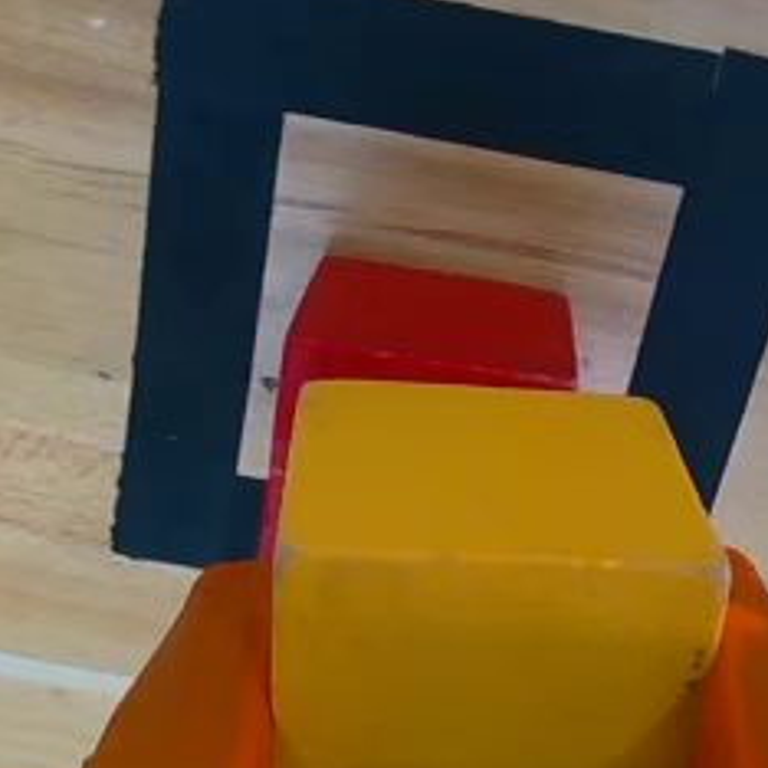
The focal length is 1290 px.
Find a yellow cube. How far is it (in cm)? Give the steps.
Location: (497, 556)
Edges: (275, 636), (710, 660)
Size in the image = sqrt((710 - 275)^2 + (660 - 636)^2) = 436 px
Actual size ≈ 4.0 cm
Distance = focal length * actual size / size in the image = 1290 * 4.0 / 436 = 11.8 cm
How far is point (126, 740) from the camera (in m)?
0.112
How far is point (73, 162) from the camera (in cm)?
20.2
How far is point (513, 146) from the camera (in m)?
0.197
